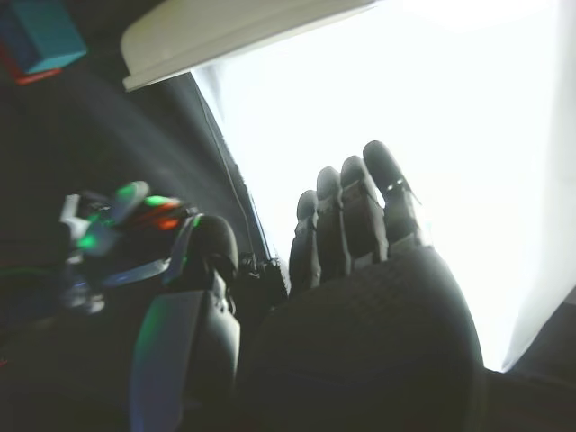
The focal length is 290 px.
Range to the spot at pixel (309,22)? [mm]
Roughly 163 millimeters.

